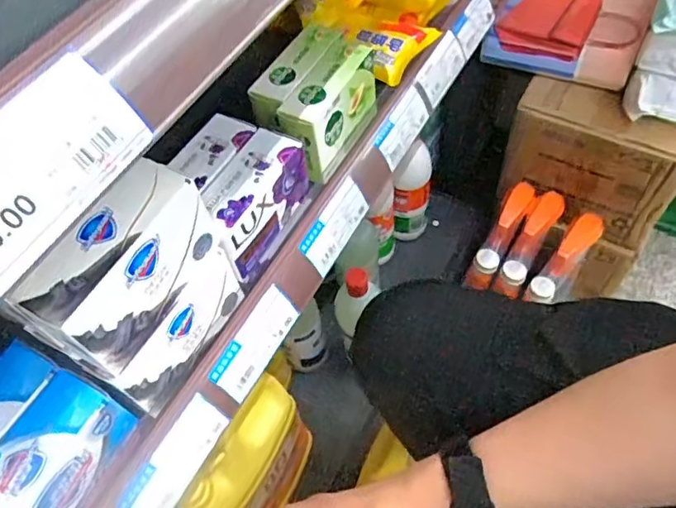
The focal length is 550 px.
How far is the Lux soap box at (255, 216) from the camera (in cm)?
38.7
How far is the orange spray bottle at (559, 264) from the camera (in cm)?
72.2
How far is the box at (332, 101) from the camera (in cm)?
43.3
